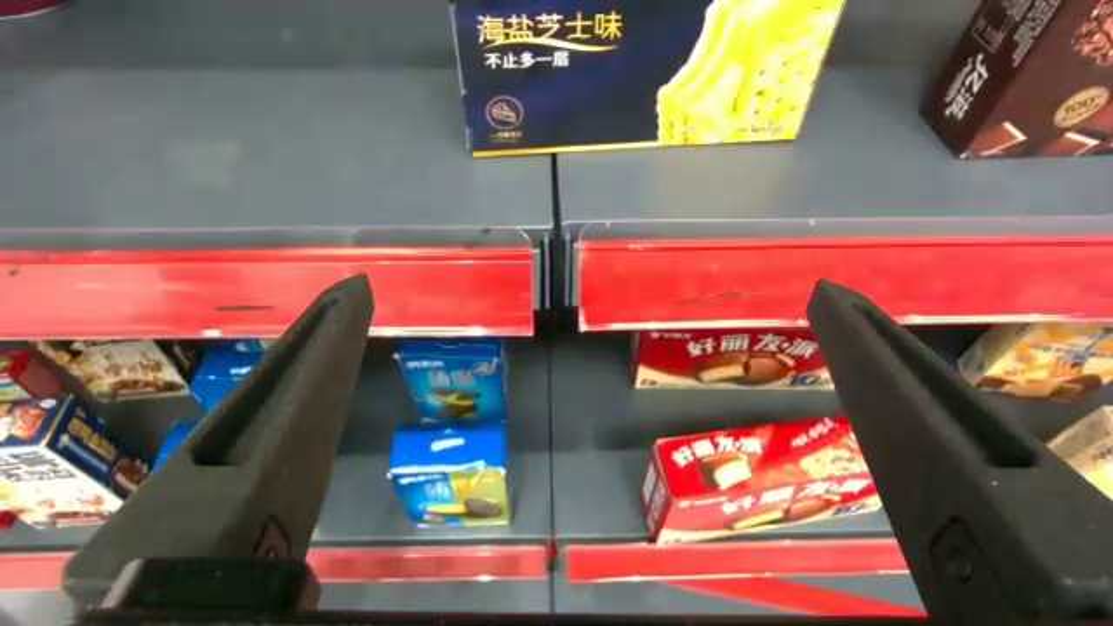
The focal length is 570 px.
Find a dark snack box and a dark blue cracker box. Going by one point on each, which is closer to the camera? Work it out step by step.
Dark snack box: at (743, 479), depth ≈ 47.7 cm
Dark blue cracker box: at (454, 367), depth ≈ 54.2 cm
Comparison: 47.7 < 54.2
Closer to the camera: dark snack box
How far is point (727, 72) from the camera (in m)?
0.24
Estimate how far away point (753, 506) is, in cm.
50.0
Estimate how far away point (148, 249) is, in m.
0.24
